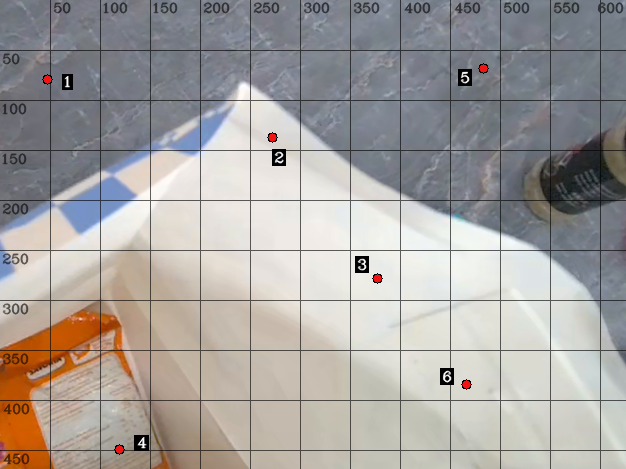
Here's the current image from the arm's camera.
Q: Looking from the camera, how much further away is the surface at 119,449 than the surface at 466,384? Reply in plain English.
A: Around 16.0cm, I think.
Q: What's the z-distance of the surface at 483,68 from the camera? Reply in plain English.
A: That's 49.1cm.
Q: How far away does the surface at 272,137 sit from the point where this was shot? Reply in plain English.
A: Somewhere near 11.4cm.
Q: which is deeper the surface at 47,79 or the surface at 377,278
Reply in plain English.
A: The surface at 47,79 is deeper.
